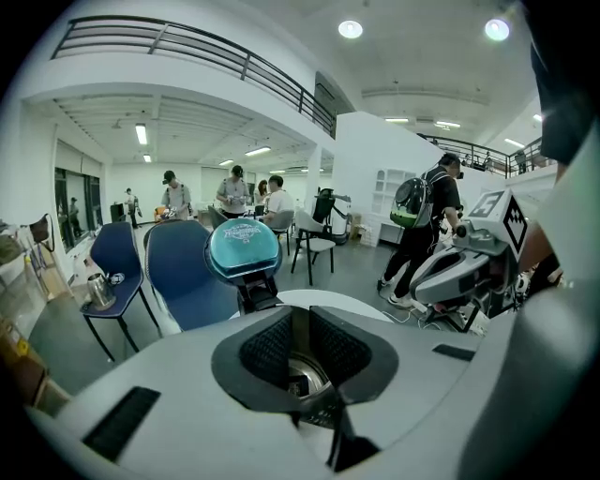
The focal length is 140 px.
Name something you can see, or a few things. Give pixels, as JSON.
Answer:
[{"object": "lid", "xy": [245, 248]}]

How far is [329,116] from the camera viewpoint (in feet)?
13.098

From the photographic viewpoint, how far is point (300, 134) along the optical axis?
295.0 centimetres

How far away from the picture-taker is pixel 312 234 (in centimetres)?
274.9

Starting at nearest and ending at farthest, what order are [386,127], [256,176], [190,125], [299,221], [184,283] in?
[184,283] < [299,221] < [190,125] < [386,127] < [256,176]

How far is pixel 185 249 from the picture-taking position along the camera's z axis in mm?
675

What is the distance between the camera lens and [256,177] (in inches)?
240.98

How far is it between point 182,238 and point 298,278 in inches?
57.60

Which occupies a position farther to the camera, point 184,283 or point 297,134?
point 297,134

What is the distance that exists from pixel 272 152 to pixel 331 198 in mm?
3713

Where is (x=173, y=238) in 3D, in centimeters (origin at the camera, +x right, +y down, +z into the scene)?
(-69.0, 0.3, 62.3)

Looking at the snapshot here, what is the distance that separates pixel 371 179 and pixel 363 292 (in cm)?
324.1

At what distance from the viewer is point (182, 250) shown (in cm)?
65.9

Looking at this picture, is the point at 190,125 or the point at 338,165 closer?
the point at 190,125

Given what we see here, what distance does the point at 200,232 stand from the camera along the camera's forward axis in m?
0.767

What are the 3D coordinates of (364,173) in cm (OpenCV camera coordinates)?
(185.3, -186.5, 369.3)

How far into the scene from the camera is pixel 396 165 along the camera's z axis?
310.6 cm

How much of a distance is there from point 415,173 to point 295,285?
12.724ft
